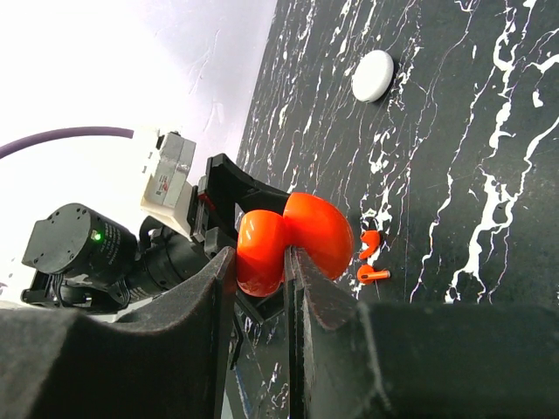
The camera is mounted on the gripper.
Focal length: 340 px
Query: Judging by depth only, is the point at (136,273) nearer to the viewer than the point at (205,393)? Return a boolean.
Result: false
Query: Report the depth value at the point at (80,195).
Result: 0.799 meters
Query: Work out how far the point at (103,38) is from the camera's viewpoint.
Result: 0.726 meters
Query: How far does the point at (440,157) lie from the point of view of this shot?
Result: 0.253 meters
